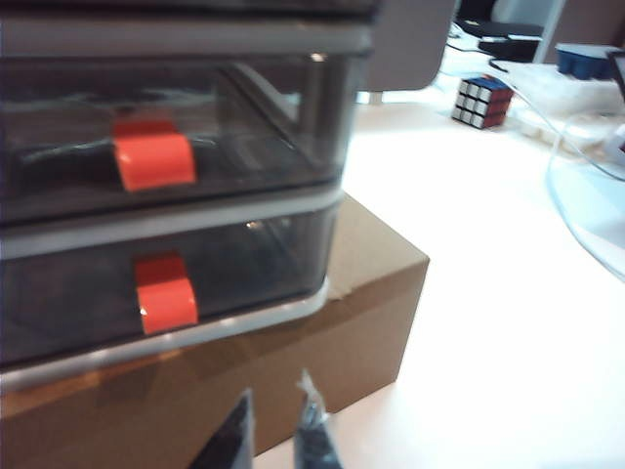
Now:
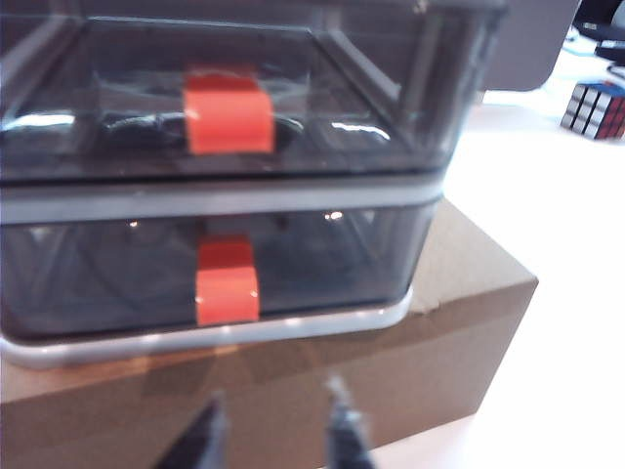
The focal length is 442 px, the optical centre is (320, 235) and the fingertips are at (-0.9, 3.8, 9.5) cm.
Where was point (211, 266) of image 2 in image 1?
[149, 282]
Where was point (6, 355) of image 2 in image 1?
out of view
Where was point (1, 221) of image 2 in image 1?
out of view
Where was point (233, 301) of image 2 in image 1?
[175, 310]
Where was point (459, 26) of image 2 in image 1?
[336, 66]
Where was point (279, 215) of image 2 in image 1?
[206, 230]
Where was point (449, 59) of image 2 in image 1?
[332, 90]
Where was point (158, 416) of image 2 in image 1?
[113, 423]
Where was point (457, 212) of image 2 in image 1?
[359, 209]
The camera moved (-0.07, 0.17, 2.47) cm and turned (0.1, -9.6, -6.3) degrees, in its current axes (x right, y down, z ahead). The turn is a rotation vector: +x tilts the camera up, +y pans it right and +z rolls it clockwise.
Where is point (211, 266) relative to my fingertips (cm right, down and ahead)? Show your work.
In image 1: (149, 282)
Lens distortion: small
Without the rotation = (149, 282) rotated by (-0.1, 9.6, 6.3) degrees = (226, 266)
Parallax in x = 226 − 211 = 15 px
Pixels from centre = 226 − 320 = -94 px
Depth = (focal length × move right − pixels from centre × move ahead) ÷ parallax = (442 × (-0.07) − (-94) × 2.47) ÷ 15 = (-30.94 − (-232.18)) ÷ 15 = 201.24 ÷ 15 = 13.4 cm
Right of the camera = (x − centre x) × depth ÷ focal length = (211 − 320) × 13.4 ÷ 442 = -3.3 cm
Down from the camera = (y − centre y) × depth ÷ focal length = (266 − 235) × 13.4 ÷ 442 = 0.9 cm
From the fingertips = (right, down, depth) − fingertips = (-3.3, 0.9, 13.4) − (-0.9, 3.8, 9.5) = (-2.4, -2.9, 3.9) cm
Between the fingers? no
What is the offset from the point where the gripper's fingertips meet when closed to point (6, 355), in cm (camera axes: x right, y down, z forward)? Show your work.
In image 1: out of view, so can't triangulate
Depth ≈ 13.1 cm
Right of the camera = (x − centre x) × depth ÷ focal length = (6 − 320) × 13.1 ÷ 442 = -9.3 cm
Down from the camera = (y − centre y) × depth ÷ focal length = (355 − 235) × 13.1 ÷ 442 = 3.6 cm
From the fingertips = (right, down, depth) − fingertips = (-9.3, 3.6, 13.1) − (-0.9, 3.8, 9.5) = (-8.4, -0.2, 3.6) cm
Between the fingers? no
